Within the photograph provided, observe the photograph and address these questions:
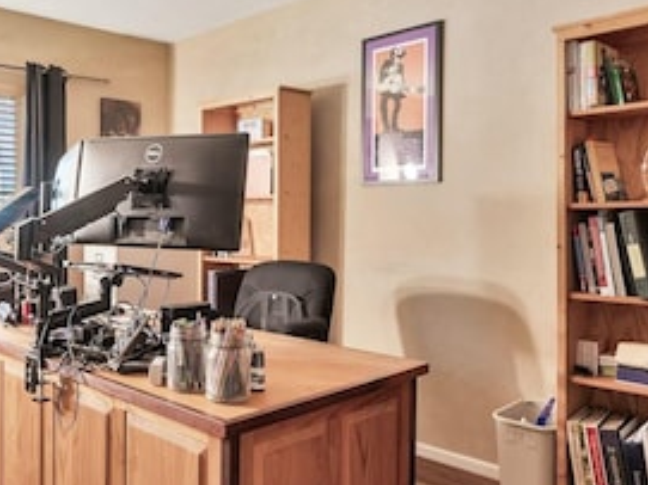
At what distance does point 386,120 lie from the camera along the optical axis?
3421mm

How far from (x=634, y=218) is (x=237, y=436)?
177cm

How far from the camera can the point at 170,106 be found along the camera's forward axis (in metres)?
4.69

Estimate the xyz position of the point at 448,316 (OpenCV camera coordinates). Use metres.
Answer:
(0.58, 0.36, 3.23)

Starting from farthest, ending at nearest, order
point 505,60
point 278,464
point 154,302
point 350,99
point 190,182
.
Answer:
1. point 154,302
2. point 350,99
3. point 505,60
4. point 190,182
5. point 278,464

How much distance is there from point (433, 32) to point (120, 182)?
2.07 metres

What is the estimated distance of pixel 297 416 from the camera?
1484 mm

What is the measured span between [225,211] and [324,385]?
0.52m

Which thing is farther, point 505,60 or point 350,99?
point 350,99

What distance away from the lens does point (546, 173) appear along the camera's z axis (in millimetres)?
2914

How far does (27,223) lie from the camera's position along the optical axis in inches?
62.3

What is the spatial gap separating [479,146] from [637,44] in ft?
2.43

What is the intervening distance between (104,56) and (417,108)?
2309 mm

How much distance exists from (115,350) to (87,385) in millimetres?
123

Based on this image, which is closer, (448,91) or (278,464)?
(278,464)

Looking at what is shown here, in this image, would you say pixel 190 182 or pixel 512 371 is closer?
pixel 190 182

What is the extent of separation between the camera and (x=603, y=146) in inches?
102

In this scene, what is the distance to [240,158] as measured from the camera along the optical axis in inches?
67.0

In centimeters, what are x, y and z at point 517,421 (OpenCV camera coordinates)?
(76, 73, 275)

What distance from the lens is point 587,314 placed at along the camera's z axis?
2.72 metres

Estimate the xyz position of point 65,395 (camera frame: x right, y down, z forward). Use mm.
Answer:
(-749, 440, 1744)

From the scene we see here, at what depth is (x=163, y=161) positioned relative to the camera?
1764 millimetres

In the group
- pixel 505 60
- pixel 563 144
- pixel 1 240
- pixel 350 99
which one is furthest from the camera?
pixel 350 99
